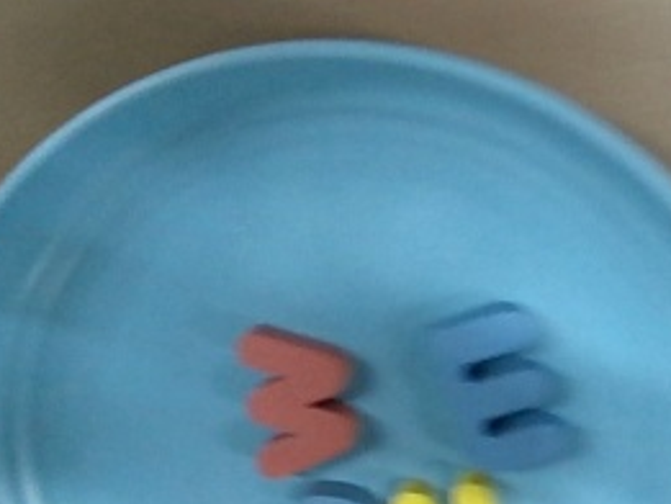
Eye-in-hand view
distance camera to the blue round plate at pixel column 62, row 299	9 inches
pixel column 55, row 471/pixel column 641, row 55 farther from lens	Pixel column 55, row 471
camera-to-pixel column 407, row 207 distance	9 inches
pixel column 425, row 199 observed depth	9 inches
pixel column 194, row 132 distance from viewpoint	9 inches
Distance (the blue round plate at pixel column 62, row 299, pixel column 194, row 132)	2 inches
